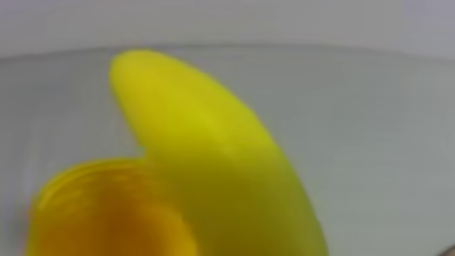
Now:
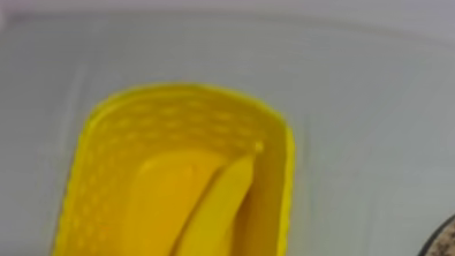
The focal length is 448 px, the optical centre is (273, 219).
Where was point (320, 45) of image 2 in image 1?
[290, 70]
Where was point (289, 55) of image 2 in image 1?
[256, 85]
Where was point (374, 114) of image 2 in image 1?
[351, 147]
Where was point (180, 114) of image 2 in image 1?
[131, 180]
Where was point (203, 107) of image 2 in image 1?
[153, 174]
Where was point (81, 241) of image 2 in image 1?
out of view
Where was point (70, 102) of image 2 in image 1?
[31, 156]
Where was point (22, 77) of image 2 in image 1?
out of view
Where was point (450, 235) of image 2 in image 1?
out of view
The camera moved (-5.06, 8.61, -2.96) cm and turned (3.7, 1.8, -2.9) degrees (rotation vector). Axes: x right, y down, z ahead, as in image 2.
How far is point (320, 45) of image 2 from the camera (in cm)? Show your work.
Match in image 1: (290, 70)
Lens distortion: too large to triangulate
Depth by eye: about 56.5 cm
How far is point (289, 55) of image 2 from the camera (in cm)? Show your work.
Match in image 1: (256, 85)
Lens distortion: too large to triangulate
Depth by eye: about 55.7 cm
